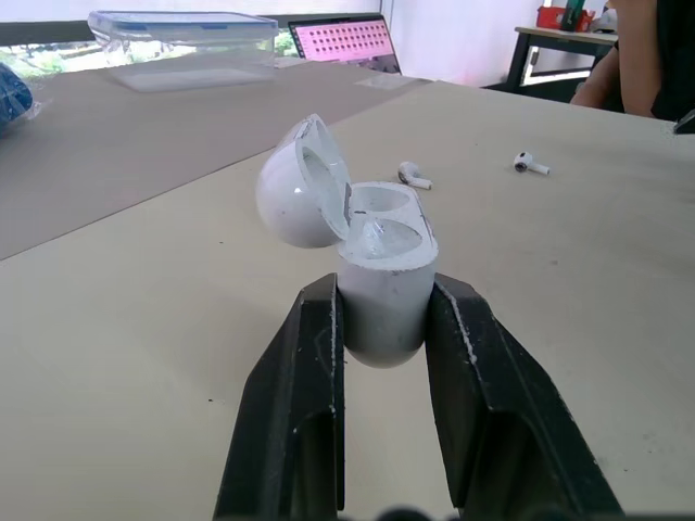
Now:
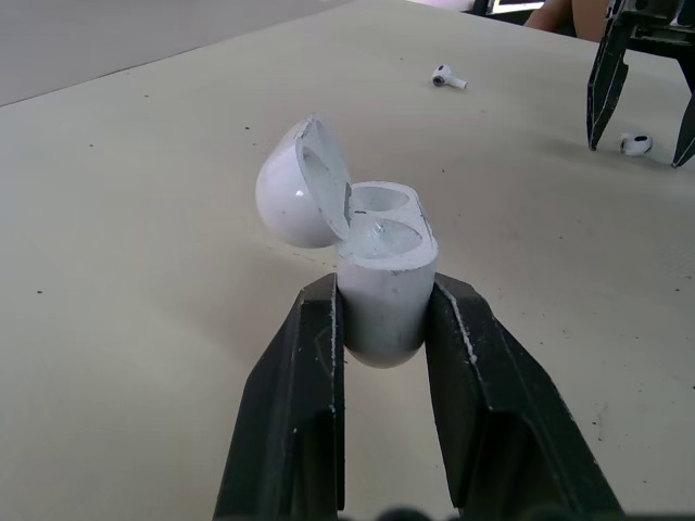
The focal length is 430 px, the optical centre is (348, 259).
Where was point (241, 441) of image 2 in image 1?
on the gripper
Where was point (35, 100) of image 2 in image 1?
[163, 198]
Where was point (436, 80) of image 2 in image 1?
[518, 166]
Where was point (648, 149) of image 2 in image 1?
out of view
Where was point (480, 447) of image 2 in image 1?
on the gripper
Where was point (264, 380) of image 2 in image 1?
on the gripper
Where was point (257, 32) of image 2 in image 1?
[339, 122]
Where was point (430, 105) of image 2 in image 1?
[520, 192]
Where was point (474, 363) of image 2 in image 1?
on the gripper
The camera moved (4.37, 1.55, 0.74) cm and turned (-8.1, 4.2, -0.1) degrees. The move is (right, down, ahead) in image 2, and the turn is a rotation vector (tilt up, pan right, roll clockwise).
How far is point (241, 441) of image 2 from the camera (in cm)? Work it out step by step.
Same point in image 1: it moves with the camera, so can't triangulate
Depth by eye ≈ 5.9 cm
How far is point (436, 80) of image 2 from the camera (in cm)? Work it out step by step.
Same point in image 1: (518, 166)
Lens distortion: small
With the camera's turn undone = (518, 166) rotated by (8.1, -4.2, 0.1) degrees = (489, 104)
Parallax in x = 489 − 436 = 53 px
Pixels from centre = 489 − 348 = 141 px
Depth = (focal length × move right − pixels from centre × move ahead) / parallax = (430 × 4.37 − 141 × 0.74) / 53 = (1879.1 − 104.34) / 53 = 1774.76 / 53 = 33.5 cm
